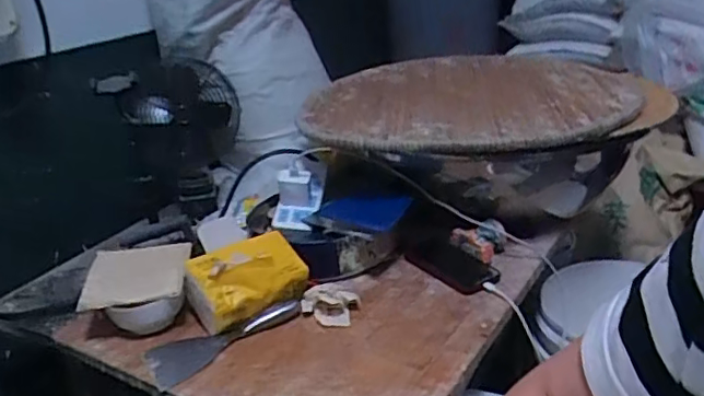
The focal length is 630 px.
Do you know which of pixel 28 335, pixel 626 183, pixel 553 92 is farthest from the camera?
pixel 626 183

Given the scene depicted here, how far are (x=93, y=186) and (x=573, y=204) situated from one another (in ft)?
2.850

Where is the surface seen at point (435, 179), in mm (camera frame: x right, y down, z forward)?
(140, -30, 1051)

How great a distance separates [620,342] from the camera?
348 mm

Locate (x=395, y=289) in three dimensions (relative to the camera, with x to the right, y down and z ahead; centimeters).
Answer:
(6.6, 14.0, 96.3)

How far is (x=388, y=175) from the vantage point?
112.0cm

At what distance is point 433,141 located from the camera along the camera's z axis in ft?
3.056

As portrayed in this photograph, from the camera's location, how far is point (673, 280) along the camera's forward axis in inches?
12.40

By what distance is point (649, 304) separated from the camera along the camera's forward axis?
331mm

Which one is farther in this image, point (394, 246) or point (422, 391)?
point (394, 246)

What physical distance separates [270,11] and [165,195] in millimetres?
415

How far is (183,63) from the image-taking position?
1300 mm

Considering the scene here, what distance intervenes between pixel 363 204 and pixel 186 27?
470 millimetres

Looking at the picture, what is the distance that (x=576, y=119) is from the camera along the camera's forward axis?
960mm

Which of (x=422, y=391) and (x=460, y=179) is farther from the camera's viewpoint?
(x=460, y=179)

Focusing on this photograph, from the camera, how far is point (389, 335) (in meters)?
0.863

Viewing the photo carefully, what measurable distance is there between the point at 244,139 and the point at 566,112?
658 millimetres

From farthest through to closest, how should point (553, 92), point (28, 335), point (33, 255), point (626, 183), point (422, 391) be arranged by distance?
1. point (626, 183)
2. point (33, 255)
3. point (553, 92)
4. point (28, 335)
5. point (422, 391)

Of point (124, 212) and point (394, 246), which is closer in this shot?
point (394, 246)

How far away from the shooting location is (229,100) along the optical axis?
128.0 cm

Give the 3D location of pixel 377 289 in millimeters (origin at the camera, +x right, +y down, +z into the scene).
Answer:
(40, 141, 970)

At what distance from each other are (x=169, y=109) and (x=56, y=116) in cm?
22.0
